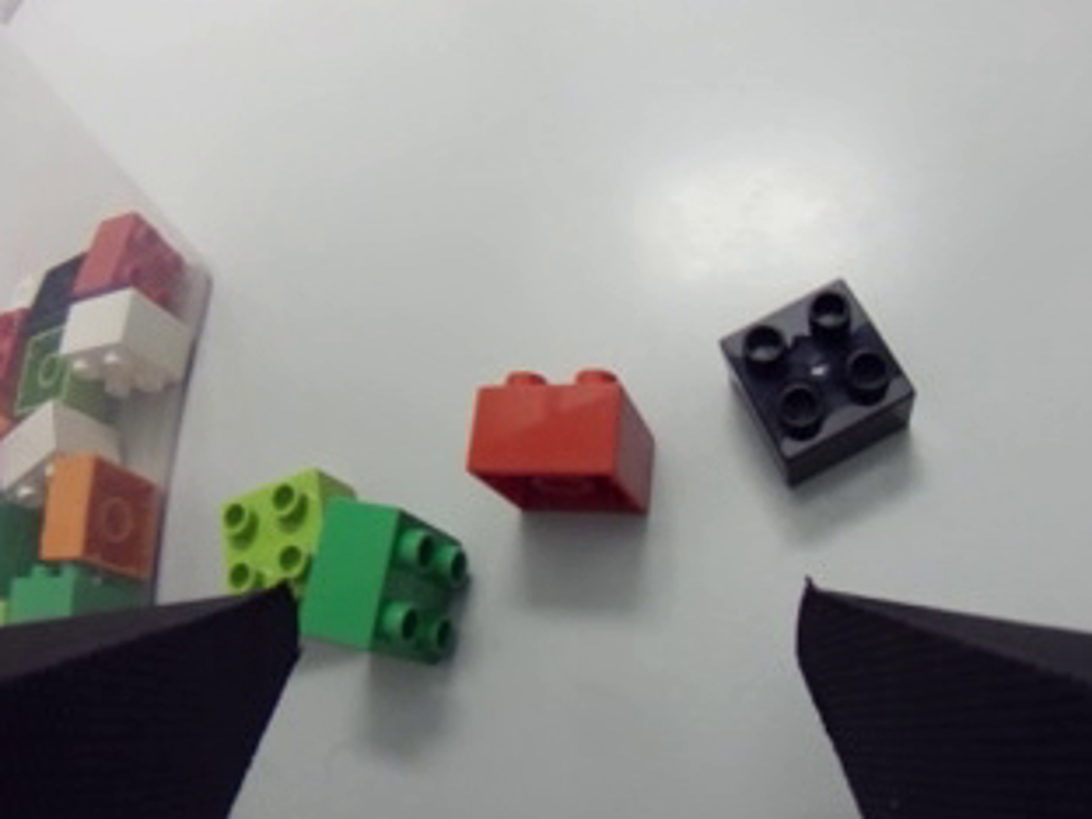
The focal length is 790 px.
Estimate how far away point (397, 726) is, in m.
0.178
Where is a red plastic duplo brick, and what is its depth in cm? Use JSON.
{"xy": [558, 432], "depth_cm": 15.9}
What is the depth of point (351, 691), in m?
0.186
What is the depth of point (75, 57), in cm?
40.5
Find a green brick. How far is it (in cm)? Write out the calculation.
Pixel: (386, 565)
Opposite edges: (372, 650), (401, 513)
Size in pixels = sqrt((401 - 372)^2 + (650 - 513)^2) = 140 px
Physical size: about 3.0 cm
Distance from the camera = focal length * physical size / size in pixels = 790 * 3.0 / 140 = 16.9 cm
